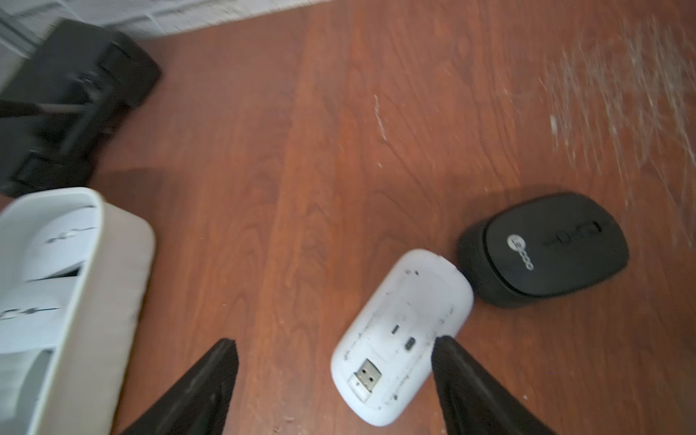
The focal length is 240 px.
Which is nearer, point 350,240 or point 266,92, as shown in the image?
point 350,240

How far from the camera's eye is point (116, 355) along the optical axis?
0.713ft

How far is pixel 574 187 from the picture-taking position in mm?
185

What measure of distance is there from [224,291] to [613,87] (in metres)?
0.37

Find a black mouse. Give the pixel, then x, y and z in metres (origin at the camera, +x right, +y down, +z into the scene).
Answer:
(542, 248), at (0.130, 0.020, 0.154)

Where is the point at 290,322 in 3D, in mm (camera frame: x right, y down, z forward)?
(-39, 85, 205)

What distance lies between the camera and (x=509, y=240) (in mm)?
159

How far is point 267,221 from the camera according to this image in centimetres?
24.0

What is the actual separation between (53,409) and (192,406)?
0.21 metres

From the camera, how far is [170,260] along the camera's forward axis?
0.26 metres

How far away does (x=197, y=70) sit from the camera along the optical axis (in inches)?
13.49

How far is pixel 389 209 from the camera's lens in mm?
214

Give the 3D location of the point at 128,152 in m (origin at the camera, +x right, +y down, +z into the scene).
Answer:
(-0.274, -0.075, 0.323)

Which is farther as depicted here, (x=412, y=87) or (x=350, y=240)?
(x=412, y=87)

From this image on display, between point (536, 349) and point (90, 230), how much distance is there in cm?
39.8

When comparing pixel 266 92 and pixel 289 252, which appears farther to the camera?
pixel 266 92

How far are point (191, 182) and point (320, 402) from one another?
246 millimetres

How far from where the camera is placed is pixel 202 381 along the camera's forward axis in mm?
71

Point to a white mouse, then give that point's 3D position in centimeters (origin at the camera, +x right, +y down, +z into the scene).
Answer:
(402, 339), at (4.3, 7.6, 15.8)
